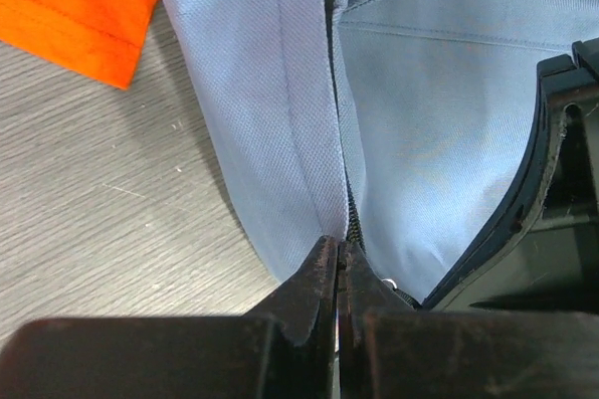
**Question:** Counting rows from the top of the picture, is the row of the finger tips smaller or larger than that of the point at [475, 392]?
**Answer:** The row number is smaller for the finger tips.

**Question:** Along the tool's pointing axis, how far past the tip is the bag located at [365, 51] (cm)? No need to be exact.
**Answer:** About 10 centimeters, forward only.

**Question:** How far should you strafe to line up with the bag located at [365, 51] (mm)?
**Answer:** Maybe 14 millimeters to the right.

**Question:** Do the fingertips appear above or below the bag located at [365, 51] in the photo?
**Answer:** In the photo, the fingertips are below the bag located at [365, 51].

